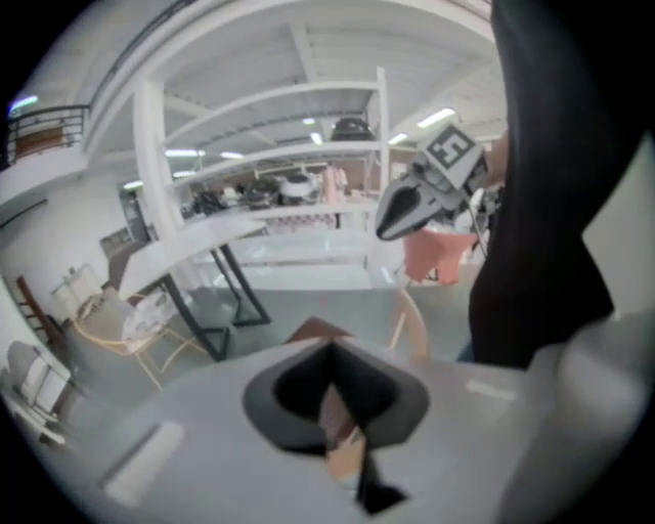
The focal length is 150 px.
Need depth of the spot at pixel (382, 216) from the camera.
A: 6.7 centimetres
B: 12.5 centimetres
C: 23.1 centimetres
C
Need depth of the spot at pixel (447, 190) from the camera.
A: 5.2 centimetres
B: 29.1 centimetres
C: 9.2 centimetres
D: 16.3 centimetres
D
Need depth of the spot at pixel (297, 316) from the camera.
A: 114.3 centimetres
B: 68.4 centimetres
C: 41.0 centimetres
A
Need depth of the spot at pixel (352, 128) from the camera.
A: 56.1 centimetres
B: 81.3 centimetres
B
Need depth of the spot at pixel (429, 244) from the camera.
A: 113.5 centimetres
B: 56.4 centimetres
A
